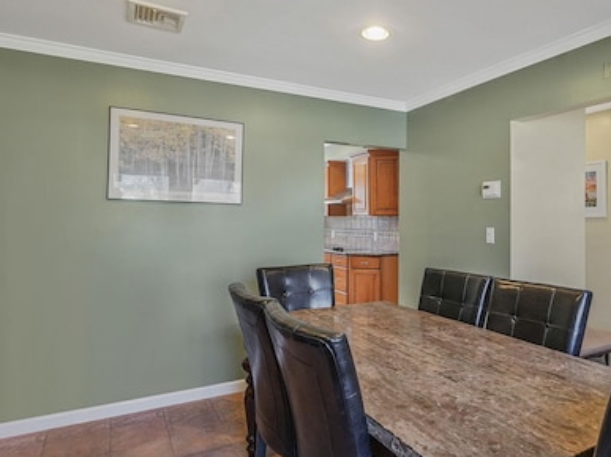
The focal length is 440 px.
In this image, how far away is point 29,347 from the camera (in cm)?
298

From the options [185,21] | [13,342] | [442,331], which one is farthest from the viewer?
[13,342]

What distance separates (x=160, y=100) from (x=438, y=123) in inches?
82.6

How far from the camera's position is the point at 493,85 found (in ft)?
9.57

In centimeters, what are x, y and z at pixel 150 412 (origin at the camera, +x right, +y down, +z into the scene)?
(-99, 122, 317)

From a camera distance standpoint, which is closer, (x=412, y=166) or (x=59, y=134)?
(x=59, y=134)

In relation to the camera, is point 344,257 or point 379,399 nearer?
point 379,399

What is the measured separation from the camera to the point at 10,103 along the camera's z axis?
115 inches

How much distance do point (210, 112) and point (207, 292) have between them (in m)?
1.30

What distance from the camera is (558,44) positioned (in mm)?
2369

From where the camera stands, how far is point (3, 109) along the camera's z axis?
9.51ft

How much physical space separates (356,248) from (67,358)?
12.2ft

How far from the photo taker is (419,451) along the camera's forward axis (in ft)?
3.18

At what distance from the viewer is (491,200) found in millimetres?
2997

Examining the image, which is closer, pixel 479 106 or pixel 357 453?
pixel 357 453

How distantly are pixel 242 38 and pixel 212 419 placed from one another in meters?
2.37

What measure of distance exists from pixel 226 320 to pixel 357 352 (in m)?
1.84

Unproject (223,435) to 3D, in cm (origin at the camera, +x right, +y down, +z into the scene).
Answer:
(-45, 123, 274)

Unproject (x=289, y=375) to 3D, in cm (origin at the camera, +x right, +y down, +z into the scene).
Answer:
(-3, 43, 130)

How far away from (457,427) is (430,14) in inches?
77.8

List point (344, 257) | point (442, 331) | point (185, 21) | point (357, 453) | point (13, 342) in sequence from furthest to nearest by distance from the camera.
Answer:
point (344, 257) → point (13, 342) → point (185, 21) → point (442, 331) → point (357, 453)

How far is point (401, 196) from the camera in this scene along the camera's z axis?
408cm

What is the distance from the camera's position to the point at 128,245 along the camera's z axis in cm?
315
